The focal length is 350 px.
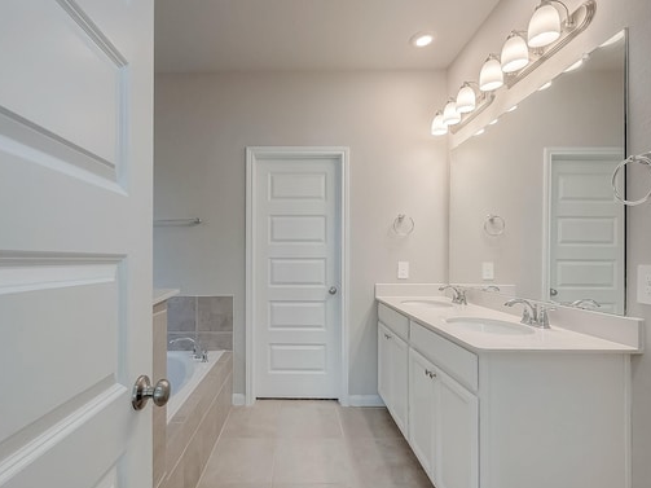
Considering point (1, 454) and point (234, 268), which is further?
point (234, 268)

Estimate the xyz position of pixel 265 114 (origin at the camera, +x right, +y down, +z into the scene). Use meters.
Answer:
(-0.49, -1.02, 2.79)

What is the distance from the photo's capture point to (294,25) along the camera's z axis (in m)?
2.30

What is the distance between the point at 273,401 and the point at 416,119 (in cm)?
251

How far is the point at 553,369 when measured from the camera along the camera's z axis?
4.30 feet

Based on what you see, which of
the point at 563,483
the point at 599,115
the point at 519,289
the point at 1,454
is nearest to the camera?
the point at 1,454

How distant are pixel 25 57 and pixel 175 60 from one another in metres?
2.61

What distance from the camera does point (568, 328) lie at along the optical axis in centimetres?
162

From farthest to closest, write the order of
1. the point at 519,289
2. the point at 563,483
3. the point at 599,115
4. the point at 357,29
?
the point at 357,29 > the point at 519,289 > the point at 599,115 > the point at 563,483

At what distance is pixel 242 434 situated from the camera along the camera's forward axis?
2241 mm

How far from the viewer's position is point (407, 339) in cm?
211

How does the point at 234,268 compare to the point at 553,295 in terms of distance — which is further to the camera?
the point at 234,268

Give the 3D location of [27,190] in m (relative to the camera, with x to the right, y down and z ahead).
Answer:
(-0.35, -0.06, 0.38)

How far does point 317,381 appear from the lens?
285 centimetres

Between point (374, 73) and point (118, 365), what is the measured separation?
2.86 m

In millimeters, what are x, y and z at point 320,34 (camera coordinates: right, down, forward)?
(-48, -1391, 2396)

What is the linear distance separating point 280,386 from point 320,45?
8.48 feet

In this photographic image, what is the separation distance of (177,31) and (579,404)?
2.88 m

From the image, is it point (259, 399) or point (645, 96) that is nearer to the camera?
point (645, 96)

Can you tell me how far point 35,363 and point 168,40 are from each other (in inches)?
103

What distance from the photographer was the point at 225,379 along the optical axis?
248 cm

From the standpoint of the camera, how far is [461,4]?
221 cm

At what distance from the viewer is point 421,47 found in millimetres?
2588
